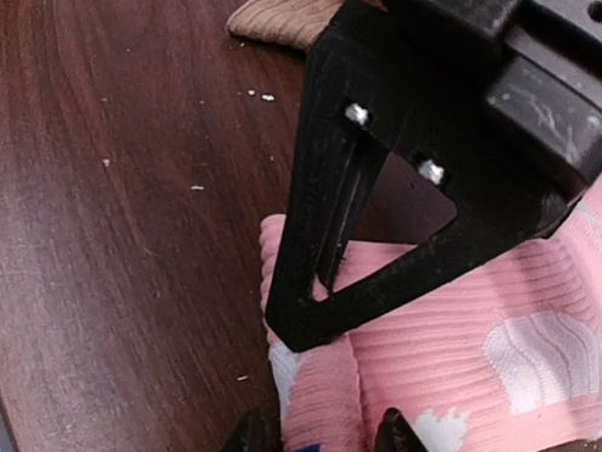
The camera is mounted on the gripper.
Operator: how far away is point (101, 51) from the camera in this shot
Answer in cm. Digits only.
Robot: 14.9
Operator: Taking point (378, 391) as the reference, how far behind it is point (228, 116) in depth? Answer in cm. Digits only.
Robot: 3.9
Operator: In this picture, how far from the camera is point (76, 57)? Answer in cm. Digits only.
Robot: 14.5
